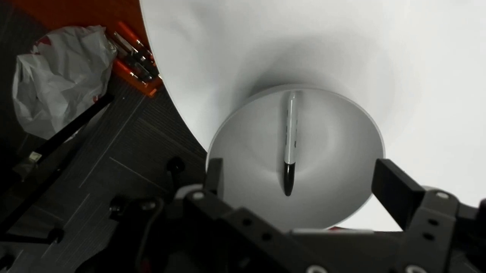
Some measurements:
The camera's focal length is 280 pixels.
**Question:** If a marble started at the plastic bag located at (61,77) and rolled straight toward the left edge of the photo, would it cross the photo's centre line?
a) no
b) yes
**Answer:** a

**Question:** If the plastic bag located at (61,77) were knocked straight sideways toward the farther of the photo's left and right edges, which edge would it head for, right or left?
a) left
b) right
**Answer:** b

